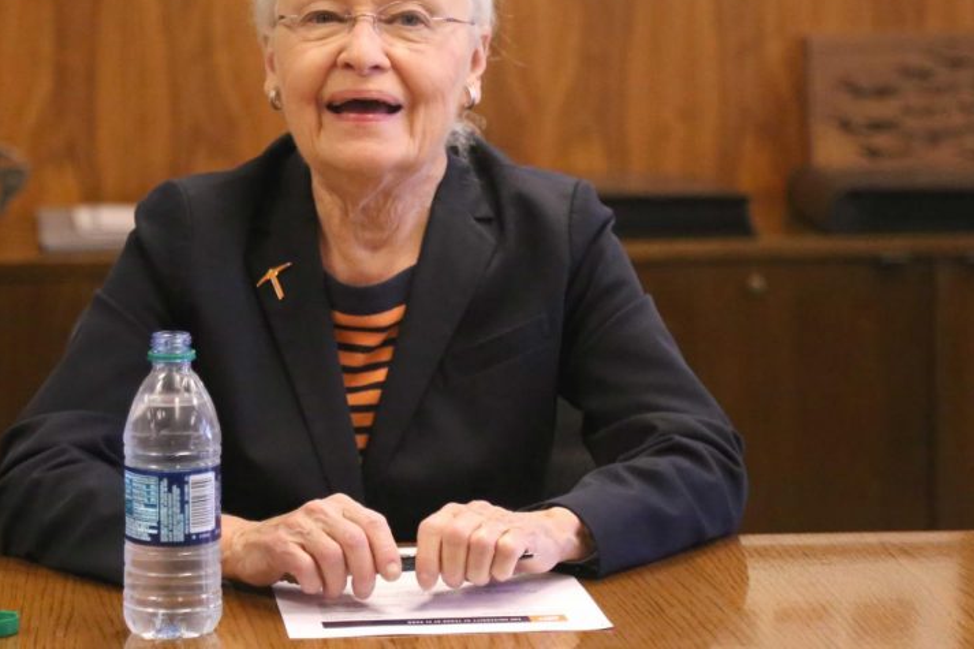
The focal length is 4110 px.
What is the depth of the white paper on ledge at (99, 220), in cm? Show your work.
Edge pixels: (71, 217), (134, 220)
True span across the view ≈ 6.2 cm
Span in pixels = √((134 - 71)² + (220 - 217)²) = 63 px
Depth = focal length · true span / span in pixels = 4110 · 6.2 / 63 = 404.5 cm
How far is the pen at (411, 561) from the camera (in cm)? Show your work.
Edge pixels: (400, 559), (531, 559)
True span across the view ≈ 8.7 cm
Span in pixels = 531 - 400 = 131 px
Depth = focal length · true span / span in pixels = 4110 · 8.7 / 131 = 273.0 cm
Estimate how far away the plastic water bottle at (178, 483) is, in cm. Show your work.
Edge pixels: (172, 330), (172, 639)
True span across the view ≈ 19.4 cm
Span in pixels = 639 - 330 = 309 px
Depth = focal length · true span / span in pixels = 4110 · 19.4 / 309 = 258.0 cm
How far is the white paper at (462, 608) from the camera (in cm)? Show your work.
Edge pixels: (278, 608), (592, 598)
True span across the view ≈ 20.1 cm
Span in pixels = √((592 - 278)² + (608 - 598)²) = 314 px
Depth = focal length · true span / span in pixels = 4110 · 20.1 / 314 = 263.1 cm
